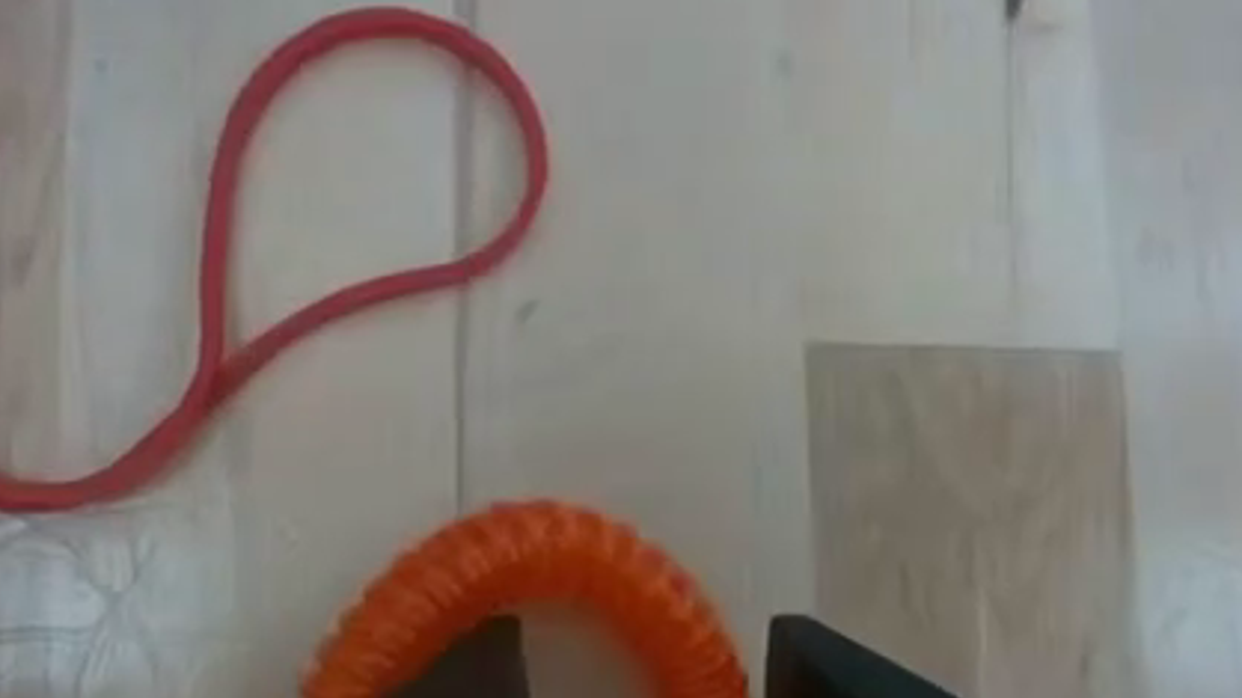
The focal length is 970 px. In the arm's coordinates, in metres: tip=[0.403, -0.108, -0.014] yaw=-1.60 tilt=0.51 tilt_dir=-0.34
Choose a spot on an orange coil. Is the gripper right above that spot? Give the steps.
Orange coil: at (536, 553)
Where the gripper would land: (653, 654)
Error right in the picture ~ -0.015 m
Error up in the picture ~ 0.011 m
Picture right, in the arm's axes = (cos(yaw), sin(yaw)) = (cos(-1.60), sin(-1.60)) = (-0.029, -1.000)
Picture up, in the arm's axes = (-sin(yaw), cos(yaw)) = (1.000, -0.029)
Move = error right * picture right + error up * picture up = -0.015 * (-0.029, -1.000) + 0.011 * (1.000, -0.029) = (0.011, 0.015) m
Target = tip + move = (0.403, -0.108) + (0.011, 0.015) = (0.414, -0.093) m
Length of the move = sqrt(0.011**2 + 0.015**2) = 0.019 m
Lined up (within 0.02 m)? 0.019 < 0.02, so yes
